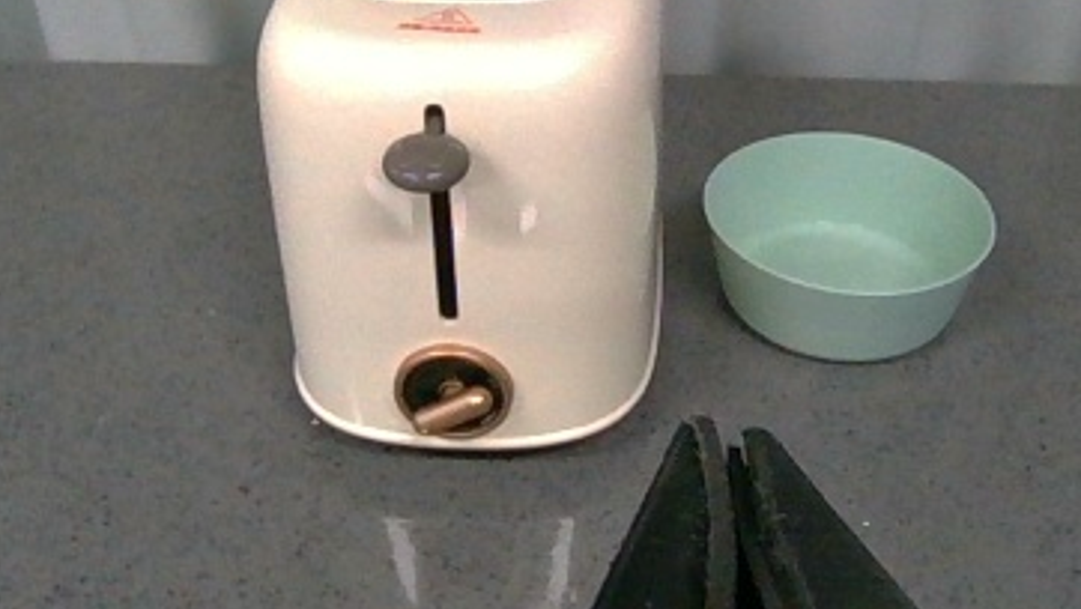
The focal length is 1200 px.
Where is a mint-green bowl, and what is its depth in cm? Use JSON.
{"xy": [852, 237], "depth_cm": 54.9}
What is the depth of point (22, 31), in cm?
70.8
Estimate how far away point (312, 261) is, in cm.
38.2
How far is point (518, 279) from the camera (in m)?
0.37
